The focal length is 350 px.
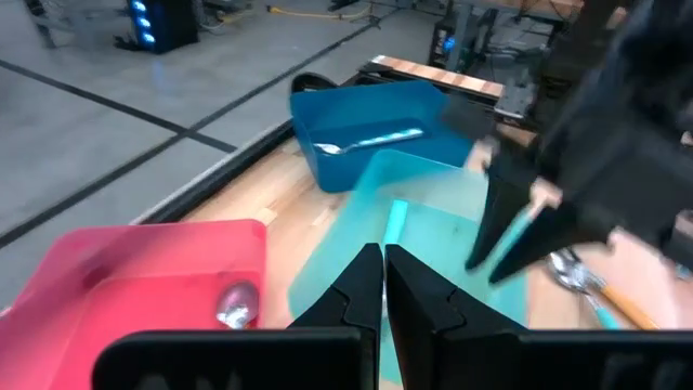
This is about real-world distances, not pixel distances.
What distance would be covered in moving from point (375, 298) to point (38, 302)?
34.2 centimetres

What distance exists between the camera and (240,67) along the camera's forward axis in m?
2.800

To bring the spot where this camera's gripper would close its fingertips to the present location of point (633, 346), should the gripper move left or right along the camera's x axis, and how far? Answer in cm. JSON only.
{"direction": "right", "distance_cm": 1.9}

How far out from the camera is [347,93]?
58.6 cm

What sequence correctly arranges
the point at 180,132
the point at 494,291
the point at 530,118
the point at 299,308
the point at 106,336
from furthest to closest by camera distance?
the point at 180,132
the point at 530,118
the point at 494,291
the point at 106,336
the point at 299,308

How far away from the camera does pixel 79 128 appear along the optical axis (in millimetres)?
2043

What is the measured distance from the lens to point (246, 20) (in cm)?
369.3

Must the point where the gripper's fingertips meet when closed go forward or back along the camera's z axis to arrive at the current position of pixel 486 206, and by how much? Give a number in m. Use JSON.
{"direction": "forward", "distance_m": 0.132}

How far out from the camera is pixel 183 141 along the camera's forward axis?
198.9 cm

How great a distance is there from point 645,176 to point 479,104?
1.868 ft

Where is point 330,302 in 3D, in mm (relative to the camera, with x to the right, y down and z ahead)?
(-4, 20, 68)

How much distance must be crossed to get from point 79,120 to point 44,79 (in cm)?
76.9

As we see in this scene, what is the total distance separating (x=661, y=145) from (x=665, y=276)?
0.358 metres

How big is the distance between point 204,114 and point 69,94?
97.4 centimetres

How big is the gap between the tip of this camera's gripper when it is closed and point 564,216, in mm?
171

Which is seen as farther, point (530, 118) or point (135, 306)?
point (530, 118)

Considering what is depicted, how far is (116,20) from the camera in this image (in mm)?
2955

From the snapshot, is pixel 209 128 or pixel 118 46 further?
pixel 118 46

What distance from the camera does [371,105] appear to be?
2.007 feet

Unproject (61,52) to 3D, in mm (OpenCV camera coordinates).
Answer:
(-2371, -1198, 2848)

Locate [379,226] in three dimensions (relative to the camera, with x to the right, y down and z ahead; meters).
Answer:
(0.036, 0.035, 0.436)

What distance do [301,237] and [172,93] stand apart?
8.014ft

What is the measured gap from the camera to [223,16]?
11.992 ft

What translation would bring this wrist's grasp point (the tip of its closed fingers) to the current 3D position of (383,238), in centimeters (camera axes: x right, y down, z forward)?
(3.0, 2.9, 31.1)

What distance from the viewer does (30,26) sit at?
319.8 cm

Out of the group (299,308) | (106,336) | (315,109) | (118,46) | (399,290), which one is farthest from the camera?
(118,46)

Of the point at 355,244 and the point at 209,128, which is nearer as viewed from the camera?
the point at 355,244
